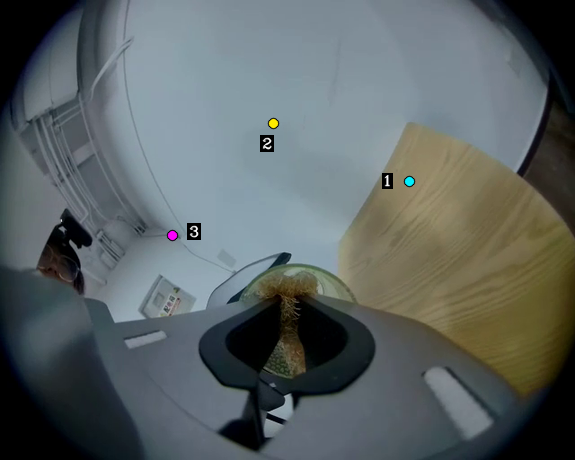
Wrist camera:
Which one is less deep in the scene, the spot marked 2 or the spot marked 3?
The spot marked 2
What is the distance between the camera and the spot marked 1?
25.2 cm
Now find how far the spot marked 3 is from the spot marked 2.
163.9 cm
